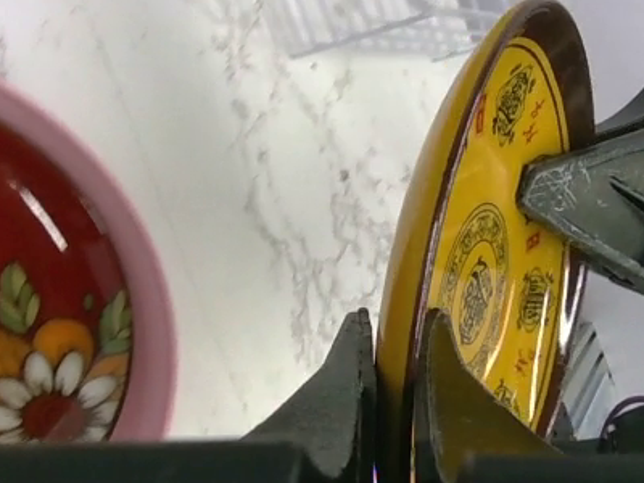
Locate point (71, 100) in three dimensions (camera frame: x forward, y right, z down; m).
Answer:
(0.299, -0.111, -0.063)

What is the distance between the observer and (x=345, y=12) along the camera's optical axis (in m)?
0.514

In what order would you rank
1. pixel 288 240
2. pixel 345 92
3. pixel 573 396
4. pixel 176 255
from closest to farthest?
pixel 176 255, pixel 288 240, pixel 345 92, pixel 573 396

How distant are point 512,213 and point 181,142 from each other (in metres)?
0.207

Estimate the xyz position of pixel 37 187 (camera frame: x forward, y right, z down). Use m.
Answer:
(0.253, -0.106, -0.020)

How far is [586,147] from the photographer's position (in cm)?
19.0

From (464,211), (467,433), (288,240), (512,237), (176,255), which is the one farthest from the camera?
(288,240)

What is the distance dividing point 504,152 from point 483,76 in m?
0.055

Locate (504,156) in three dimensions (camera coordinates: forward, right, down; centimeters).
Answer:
(17.5, 5.2, -2.4)

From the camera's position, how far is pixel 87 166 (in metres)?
0.263

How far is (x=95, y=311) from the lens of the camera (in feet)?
0.847

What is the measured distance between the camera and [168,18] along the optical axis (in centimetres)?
36.0

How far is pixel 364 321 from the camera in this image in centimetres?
13.5

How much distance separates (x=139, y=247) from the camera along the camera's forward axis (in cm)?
27.2

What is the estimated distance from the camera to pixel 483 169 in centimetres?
16.9

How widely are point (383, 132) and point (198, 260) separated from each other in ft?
0.760

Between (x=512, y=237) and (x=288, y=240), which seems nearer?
(x=512, y=237)

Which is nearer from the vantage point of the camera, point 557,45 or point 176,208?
point 557,45

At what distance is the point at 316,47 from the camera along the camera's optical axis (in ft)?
1.522

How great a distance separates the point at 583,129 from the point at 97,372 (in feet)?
0.646

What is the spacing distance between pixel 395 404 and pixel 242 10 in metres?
0.369

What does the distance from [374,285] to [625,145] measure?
262mm
